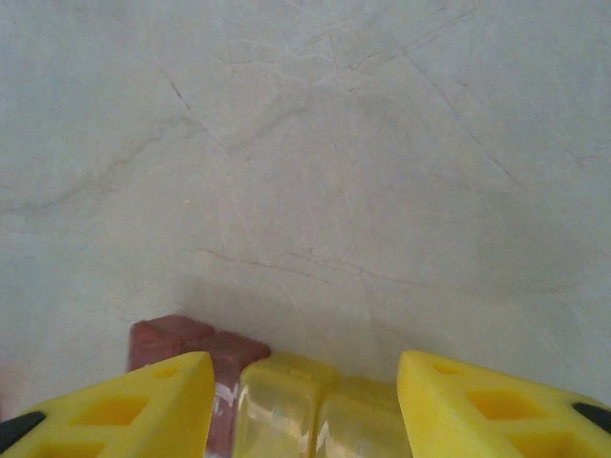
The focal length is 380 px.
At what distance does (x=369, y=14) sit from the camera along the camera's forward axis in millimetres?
131

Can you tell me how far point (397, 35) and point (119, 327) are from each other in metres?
0.18

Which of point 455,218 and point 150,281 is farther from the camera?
point 150,281

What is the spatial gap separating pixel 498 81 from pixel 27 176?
0.26 metres

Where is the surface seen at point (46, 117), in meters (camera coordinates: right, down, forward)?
(-0.150, -0.066, 0.218)

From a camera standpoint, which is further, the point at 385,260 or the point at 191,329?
the point at 191,329

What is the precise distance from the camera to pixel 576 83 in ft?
0.34

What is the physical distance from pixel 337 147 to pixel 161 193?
8.9 centimetres

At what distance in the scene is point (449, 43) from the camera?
11.9 cm

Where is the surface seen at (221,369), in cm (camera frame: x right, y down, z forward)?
(-2.8, 4.9, 13.0)

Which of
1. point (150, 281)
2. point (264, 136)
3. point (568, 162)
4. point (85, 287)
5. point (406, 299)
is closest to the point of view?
point (568, 162)

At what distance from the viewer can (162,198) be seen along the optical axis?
17.7 cm

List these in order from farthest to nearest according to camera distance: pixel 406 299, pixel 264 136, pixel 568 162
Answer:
pixel 264 136 → pixel 406 299 → pixel 568 162

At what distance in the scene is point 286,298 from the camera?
147 mm

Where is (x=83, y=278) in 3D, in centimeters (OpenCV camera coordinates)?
(-11.9, 2.6, 20.4)

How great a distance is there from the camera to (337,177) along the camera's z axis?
13.7cm

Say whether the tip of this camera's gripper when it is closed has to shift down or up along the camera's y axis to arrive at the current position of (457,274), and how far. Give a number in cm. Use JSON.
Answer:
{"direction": "up", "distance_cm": 2.1}

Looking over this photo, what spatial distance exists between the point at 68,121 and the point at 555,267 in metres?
0.24

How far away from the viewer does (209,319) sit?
164mm

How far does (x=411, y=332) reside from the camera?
0.412ft

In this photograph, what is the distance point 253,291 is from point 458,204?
85 millimetres

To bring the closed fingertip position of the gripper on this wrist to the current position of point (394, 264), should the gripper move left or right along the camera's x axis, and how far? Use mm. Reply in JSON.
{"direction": "right", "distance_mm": 30}

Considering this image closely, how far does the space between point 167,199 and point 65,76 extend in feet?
0.35

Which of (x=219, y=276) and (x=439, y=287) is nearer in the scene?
(x=439, y=287)

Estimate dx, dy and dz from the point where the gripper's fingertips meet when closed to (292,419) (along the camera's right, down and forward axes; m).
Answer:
(-0.004, 0.024, 0.024)

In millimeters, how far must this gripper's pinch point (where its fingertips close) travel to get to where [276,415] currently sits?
38

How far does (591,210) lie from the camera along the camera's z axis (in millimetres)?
103
